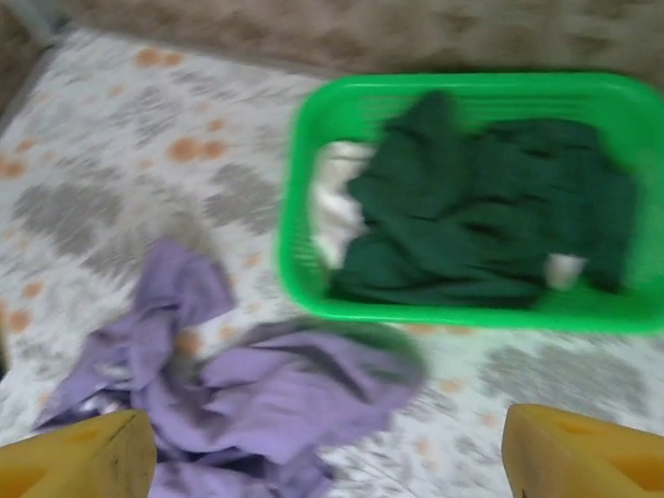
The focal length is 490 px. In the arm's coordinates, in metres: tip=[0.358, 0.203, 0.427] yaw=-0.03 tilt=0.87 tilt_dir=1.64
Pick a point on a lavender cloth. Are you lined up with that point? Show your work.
Lavender cloth: at (240, 475)
Where the gripper would land, going straight down: (377, 455)
Error right in the image ≈ -0.115 m
Error up in the image ≈ -0.014 m
Image right, in the arm's axes = (cos(yaw), sin(yaw)) = (cos(-0.03), sin(-0.03)) = (1.000, -0.030)
Image up, in the arm's axes = (-sin(yaw), cos(yaw)) = (0.030, 1.000)
Move = error right × image right + error up × image up = -0.115 × (1.000, -0.030) + (-0.014) × (0.030, 1.000) = (-0.115, -0.011) m
Target = tip + move = (0.358, 0.203) + (-0.115, -0.011) = (0.243, 0.192) m
Length of the move = √((-0.115)² + (-0.011)²) = 0.116 m
Lined up (within 0.02 m)? 0.116 ≥ 0.02, so no
